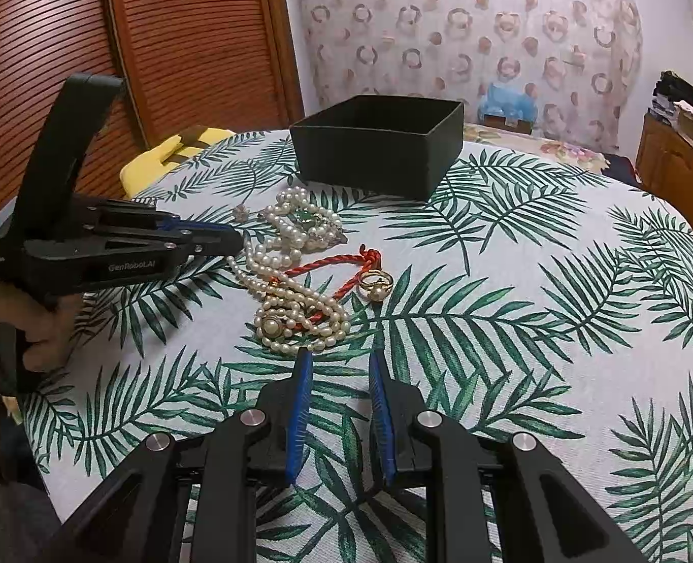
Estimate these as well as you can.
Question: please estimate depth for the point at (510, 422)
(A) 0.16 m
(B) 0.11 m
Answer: B

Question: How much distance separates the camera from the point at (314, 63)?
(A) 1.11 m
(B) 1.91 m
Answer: B

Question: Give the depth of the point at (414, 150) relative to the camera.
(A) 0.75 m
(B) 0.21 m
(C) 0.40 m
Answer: B

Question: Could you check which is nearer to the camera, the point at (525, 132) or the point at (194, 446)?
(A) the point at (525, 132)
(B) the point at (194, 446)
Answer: B

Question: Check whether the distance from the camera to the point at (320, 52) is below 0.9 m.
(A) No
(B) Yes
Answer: A

